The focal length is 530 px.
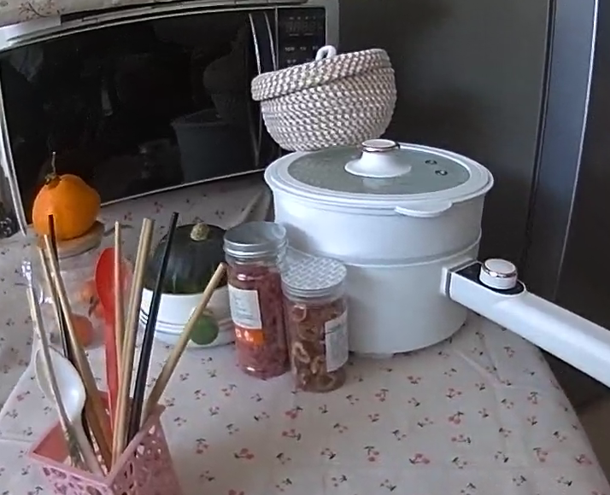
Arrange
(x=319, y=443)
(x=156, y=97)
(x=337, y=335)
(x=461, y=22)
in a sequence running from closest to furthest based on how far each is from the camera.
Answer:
(x=319, y=443) → (x=337, y=335) → (x=156, y=97) → (x=461, y=22)

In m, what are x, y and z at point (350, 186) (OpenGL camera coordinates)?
(0.042, 0.059, -0.500)

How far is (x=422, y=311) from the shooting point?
50.5 centimetres

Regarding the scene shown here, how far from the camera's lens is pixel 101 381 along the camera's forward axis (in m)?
0.516

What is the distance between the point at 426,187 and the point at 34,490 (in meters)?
0.454

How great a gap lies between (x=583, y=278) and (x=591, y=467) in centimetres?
35.7

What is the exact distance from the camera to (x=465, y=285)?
0.474 m

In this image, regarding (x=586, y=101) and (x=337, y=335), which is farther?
(x=586, y=101)

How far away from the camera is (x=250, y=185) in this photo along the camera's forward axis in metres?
0.807

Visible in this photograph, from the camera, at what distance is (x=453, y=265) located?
49.4 cm

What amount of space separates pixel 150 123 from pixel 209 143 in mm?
90

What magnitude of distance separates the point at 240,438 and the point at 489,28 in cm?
62.0

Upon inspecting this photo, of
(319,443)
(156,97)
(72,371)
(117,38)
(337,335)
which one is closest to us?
(72,371)

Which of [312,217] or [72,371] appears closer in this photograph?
[72,371]

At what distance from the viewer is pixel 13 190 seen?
61.0 centimetres

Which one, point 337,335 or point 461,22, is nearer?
point 337,335

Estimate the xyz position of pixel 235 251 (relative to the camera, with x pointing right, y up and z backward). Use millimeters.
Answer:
(-62, -2, -469)

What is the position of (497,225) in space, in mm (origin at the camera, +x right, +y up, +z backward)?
(278, 40, -737)

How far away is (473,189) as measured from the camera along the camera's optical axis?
481mm

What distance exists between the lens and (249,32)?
67.8 centimetres

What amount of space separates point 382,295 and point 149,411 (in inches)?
9.78

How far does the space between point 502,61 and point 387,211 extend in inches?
14.56

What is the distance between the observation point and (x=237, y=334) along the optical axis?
0.508 meters
